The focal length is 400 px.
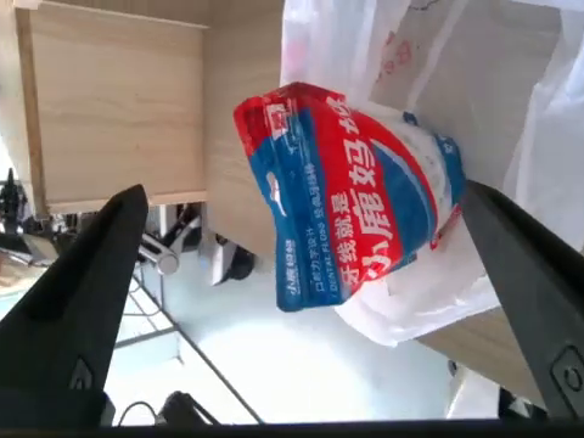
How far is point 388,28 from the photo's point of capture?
12.31 inches

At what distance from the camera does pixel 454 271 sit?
0.920 feet

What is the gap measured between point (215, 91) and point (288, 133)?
0.394m

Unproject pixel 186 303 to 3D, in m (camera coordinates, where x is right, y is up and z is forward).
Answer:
(-0.747, -0.598, 2.783)

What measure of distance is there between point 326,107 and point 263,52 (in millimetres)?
276

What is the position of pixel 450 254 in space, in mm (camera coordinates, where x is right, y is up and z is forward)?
(116, -26, 298)

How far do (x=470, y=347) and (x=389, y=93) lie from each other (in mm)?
222

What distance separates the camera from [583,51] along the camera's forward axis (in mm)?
208

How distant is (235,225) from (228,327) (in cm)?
185.1

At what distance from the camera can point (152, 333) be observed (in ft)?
9.435

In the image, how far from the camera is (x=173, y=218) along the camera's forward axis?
2.117 m

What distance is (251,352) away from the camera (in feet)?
6.971

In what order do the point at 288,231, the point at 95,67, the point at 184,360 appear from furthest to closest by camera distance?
the point at 184,360 > the point at 95,67 > the point at 288,231

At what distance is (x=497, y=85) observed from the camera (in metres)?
0.289

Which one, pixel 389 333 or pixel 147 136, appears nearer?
pixel 389 333

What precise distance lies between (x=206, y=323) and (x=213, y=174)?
2.088m

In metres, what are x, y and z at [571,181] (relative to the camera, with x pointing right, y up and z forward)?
(0.160, 0.021, 0.236)

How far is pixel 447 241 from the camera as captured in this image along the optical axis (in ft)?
1.033

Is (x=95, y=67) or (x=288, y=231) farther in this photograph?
(x=95, y=67)

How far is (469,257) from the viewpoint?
0.280 metres

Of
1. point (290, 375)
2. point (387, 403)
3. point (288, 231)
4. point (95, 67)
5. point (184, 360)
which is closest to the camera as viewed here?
point (288, 231)

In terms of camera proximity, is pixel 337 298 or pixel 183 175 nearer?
pixel 337 298

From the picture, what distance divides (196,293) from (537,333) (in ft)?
8.788
